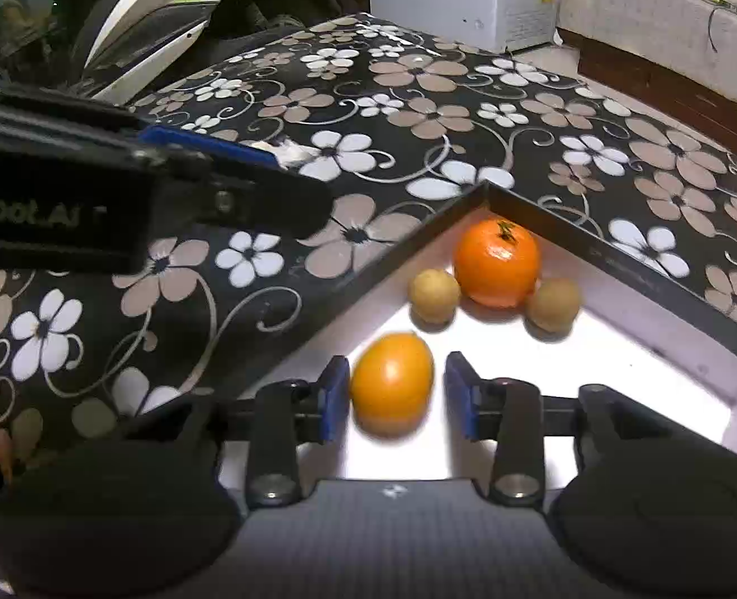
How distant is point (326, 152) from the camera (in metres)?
0.299

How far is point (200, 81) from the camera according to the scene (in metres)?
0.435

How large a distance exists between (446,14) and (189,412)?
1.950m

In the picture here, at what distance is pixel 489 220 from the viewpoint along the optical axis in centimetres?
18.7

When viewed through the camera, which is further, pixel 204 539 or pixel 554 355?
pixel 554 355

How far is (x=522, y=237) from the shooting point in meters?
0.178

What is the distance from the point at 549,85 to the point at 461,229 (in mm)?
283

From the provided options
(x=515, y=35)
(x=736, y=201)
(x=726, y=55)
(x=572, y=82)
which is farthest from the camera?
(x=515, y=35)

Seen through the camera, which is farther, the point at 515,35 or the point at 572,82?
the point at 515,35

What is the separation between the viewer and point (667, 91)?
1142mm

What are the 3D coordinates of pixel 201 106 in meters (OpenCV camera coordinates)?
(-0.180, -0.199, 0.383)

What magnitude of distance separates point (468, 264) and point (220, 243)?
0.153 meters

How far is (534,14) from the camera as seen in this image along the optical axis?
1463 millimetres

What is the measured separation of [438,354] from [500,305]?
3.6 centimetres

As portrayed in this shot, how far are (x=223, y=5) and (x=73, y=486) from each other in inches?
46.75

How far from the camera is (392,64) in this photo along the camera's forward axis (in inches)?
15.95

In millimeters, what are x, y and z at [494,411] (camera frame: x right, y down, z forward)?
(29, 27, 93)

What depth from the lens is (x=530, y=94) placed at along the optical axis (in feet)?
1.141

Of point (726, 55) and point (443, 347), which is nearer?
point (443, 347)

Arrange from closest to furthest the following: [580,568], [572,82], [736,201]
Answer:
[580,568], [736,201], [572,82]

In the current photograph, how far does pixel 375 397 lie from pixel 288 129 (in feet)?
0.897

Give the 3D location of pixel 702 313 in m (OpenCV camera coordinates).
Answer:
(0.145, 0.010, 0.140)

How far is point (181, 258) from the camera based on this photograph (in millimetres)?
242
